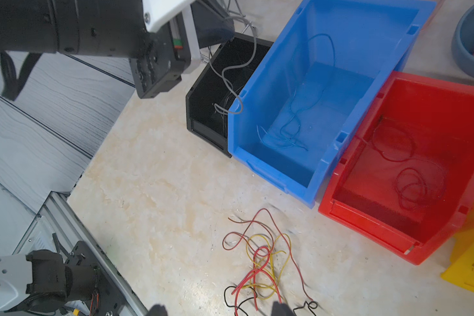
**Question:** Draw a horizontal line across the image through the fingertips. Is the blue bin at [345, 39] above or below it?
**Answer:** above

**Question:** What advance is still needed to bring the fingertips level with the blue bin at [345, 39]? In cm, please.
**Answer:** roughly 31.7 centimetres

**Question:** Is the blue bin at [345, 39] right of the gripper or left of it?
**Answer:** right

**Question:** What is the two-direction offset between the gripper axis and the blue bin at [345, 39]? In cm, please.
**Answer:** right: 18.4 centimetres and up: 12.3 centimetres

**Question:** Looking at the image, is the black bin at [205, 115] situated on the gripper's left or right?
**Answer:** left

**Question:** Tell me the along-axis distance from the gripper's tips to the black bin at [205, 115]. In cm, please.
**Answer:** roughly 38.9 centimetres

